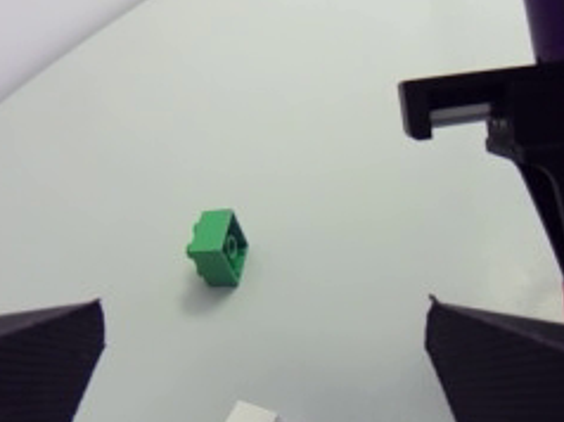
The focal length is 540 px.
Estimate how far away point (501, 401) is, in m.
0.078
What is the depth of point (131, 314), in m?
0.306
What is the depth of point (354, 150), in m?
0.359
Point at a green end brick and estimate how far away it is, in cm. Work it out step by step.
Position in the image: (216, 250)
Edge pixels: (218, 212), (218, 285)
Apparent size = 285 - 212 = 73 px
Physical size: about 4.1 cm
Depth = focal length * physical size / apparent size = 540 * 4.1 / 73 = 30.3 cm
